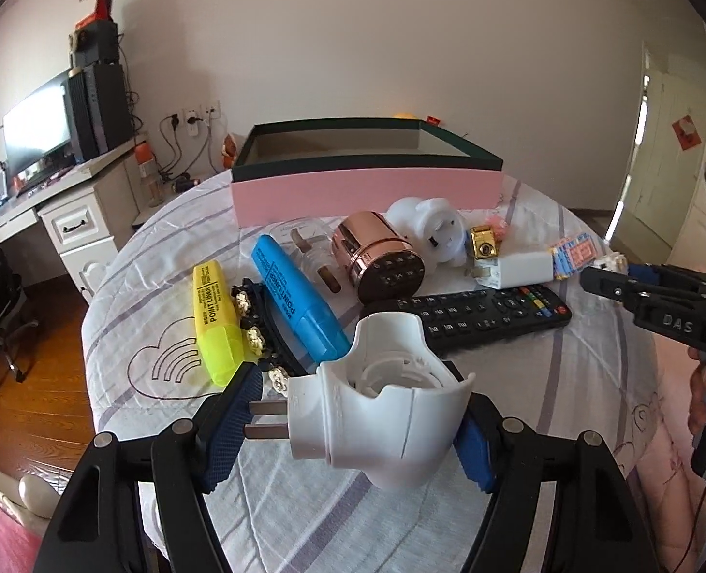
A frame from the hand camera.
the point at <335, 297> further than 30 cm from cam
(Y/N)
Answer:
N
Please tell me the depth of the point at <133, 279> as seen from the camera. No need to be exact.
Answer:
About 20 cm from the camera.
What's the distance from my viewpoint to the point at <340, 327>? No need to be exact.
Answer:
Looks like 15 cm.
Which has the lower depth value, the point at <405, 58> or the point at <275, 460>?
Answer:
The point at <275, 460>.
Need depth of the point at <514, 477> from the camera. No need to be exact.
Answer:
It's roughly 5 cm from the lens.
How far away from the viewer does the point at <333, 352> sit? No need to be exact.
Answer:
It's about 14 cm away.
